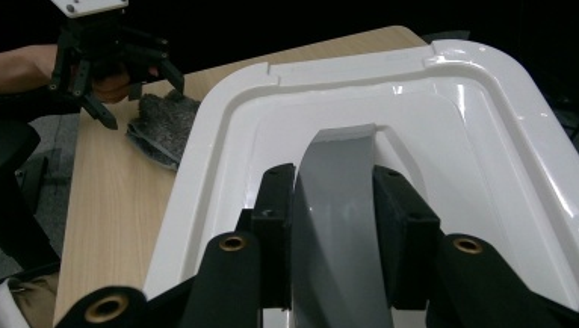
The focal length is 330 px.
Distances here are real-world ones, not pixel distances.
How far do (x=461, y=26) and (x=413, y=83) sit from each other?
66.61 inches

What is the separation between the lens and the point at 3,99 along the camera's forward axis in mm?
440

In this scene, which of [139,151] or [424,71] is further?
[139,151]

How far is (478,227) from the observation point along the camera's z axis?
0.106 m

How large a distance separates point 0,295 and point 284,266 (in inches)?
19.83

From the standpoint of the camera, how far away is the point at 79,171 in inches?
17.46

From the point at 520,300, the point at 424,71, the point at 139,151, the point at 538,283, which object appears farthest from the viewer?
the point at 139,151

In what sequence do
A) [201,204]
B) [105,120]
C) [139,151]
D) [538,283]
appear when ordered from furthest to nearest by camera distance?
[139,151] → [105,120] → [201,204] → [538,283]

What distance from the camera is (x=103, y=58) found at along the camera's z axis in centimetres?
38.6

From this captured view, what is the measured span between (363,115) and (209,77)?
463mm

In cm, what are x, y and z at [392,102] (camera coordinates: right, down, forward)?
(5.1, -3.1, 16.3)

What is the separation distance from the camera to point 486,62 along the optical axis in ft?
0.532

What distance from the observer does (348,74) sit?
173 mm

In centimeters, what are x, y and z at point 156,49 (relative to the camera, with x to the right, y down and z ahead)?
(-16.5, -14.3, 41.3)

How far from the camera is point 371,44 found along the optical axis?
608 millimetres

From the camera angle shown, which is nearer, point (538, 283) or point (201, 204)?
point (538, 283)

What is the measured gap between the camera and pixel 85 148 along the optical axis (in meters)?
0.472

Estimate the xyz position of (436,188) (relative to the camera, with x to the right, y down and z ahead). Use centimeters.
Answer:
(5.3, 0.9, 11.8)

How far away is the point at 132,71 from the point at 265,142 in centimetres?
35.6

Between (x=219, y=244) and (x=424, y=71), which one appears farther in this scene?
(x=424, y=71)

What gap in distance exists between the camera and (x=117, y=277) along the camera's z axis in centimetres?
33.8

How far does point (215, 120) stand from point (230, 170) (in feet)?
0.115

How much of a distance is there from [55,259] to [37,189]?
0.903m
